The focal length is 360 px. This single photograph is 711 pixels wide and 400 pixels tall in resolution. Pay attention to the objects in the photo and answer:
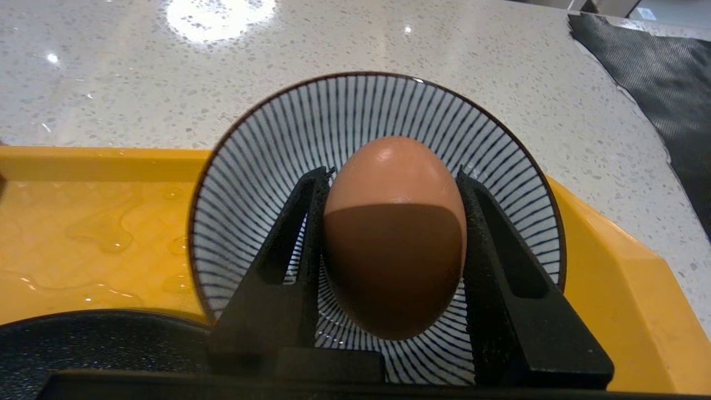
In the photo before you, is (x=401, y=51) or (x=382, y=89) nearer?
(x=382, y=89)

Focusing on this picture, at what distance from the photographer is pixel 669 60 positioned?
28.2 centimetres

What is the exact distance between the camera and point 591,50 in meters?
0.27

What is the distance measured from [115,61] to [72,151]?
0.263 feet

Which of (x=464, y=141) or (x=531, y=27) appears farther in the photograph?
(x=531, y=27)

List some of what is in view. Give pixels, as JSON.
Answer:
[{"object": "pinkish-brown egg", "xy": [395, 221]}, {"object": "blue-and-white striped bowl", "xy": [266, 145]}]

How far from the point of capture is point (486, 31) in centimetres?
26.1

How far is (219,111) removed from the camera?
0.19 m

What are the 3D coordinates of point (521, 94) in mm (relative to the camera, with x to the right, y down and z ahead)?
(108, -70, 234)

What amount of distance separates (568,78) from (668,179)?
9.0cm

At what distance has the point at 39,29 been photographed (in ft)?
0.66

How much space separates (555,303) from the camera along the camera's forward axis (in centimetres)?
7.6

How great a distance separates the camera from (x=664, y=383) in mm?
126

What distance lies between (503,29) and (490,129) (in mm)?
183

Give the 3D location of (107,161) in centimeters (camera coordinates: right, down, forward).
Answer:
(-10.5, -1.6, 14.9)

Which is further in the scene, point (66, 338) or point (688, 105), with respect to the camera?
point (688, 105)

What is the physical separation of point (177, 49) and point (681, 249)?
306 mm

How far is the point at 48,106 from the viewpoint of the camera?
0.584 ft
